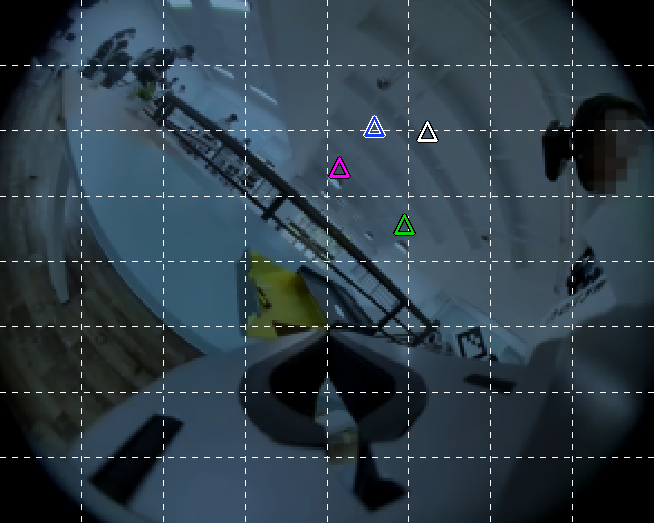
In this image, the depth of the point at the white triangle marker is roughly 2.18 meters.
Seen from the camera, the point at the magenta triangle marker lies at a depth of 4.91 meters.
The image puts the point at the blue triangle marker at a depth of 2.89 meters.
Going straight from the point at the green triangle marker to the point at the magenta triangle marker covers 3.02 meters.
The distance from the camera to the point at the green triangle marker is 5.09 meters.
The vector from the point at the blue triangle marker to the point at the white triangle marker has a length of 1.27 meters.
